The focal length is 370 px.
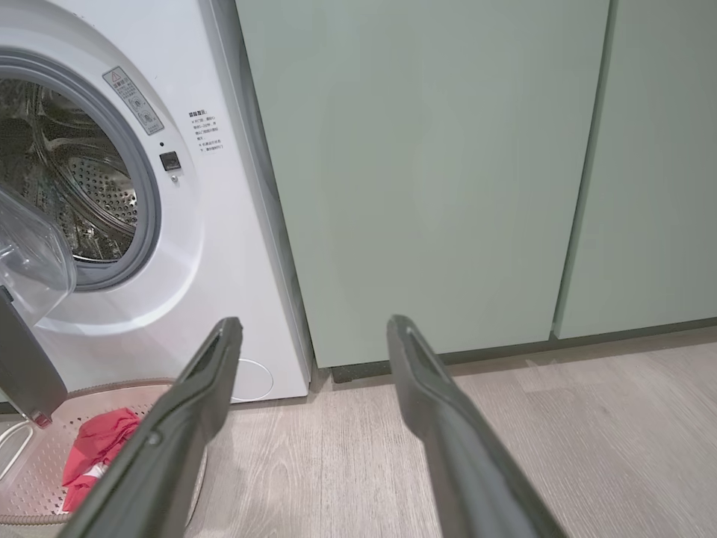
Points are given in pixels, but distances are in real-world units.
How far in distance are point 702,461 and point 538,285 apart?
1.127 ft

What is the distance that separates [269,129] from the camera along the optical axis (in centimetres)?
47.7

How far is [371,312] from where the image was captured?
62.8cm

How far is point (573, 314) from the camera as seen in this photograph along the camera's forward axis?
669mm

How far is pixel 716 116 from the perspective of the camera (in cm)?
53.0

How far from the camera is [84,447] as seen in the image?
18.34 inches

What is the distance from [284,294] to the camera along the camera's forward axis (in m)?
0.59

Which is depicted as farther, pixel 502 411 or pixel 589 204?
pixel 502 411

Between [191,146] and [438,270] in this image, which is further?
[438,270]

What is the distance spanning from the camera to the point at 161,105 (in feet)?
1.46

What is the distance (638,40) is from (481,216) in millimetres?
265

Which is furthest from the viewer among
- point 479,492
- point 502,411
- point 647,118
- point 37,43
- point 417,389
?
point 502,411

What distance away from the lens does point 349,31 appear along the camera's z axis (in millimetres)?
440

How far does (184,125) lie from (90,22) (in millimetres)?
142

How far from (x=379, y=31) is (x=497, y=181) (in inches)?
9.85

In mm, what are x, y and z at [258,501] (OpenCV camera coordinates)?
(-160, 377, 546)

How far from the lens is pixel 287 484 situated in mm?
570

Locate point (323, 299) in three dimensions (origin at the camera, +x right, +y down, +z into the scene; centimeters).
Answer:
(-5.8, 5.1, 60.8)

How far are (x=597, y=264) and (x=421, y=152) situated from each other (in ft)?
1.15

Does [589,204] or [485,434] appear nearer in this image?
[485,434]

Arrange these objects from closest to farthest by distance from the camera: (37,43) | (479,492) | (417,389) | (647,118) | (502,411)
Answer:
(479,492) < (417,389) < (37,43) < (647,118) < (502,411)

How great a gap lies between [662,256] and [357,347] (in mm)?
510

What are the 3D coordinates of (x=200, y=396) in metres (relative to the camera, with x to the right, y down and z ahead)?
(-0.035, 0.028, 0.075)
